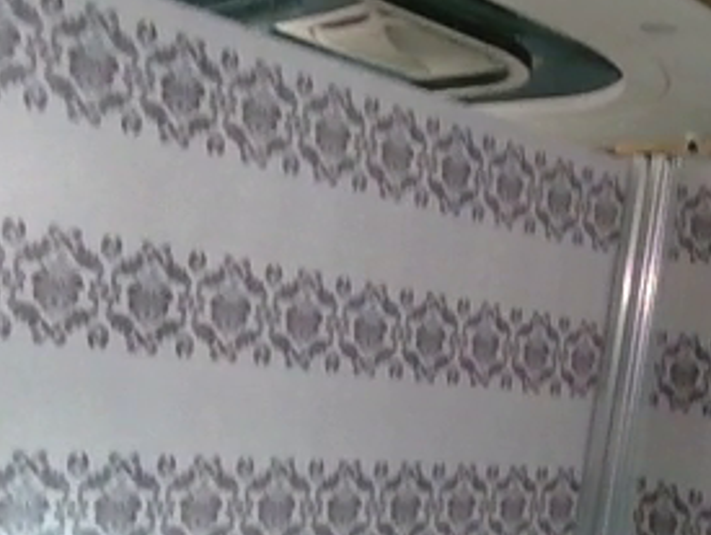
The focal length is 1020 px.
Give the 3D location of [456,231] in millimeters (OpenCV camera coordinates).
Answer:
(82, -29, 810)

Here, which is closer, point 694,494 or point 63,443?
point 63,443

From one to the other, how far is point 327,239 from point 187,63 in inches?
6.14

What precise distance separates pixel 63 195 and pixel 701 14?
3.131 m

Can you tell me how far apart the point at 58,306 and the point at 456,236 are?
31.9 centimetres

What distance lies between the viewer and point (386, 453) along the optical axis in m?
0.780

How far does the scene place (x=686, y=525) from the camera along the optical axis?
0.852 meters

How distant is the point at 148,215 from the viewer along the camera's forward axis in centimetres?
65.7

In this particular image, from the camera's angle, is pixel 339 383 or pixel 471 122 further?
pixel 471 122

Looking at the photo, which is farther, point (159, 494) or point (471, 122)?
point (471, 122)

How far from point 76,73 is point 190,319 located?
0.548 ft

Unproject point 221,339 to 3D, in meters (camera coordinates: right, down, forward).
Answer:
(-0.088, 0.049, 0.691)

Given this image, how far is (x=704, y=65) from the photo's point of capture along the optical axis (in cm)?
382.0

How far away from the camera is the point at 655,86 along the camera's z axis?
4.112 meters

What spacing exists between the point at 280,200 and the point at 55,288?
16.4cm

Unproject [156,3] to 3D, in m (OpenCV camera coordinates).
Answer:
(-0.121, -0.163, 0.653)

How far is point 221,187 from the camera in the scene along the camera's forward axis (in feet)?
2.249

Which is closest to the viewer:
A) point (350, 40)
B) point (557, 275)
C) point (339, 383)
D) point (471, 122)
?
point (339, 383)

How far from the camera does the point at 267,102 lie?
27.71 inches

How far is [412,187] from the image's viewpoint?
780 millimetres

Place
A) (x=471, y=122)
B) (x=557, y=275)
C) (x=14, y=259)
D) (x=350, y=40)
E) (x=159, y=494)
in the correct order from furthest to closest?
(x=350, y=40), (x=557, y=275), (x=471, y=122), (x=159, y=494), (x=14, y=259)

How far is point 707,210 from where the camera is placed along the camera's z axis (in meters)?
0.877

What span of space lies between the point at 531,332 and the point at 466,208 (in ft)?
0.426
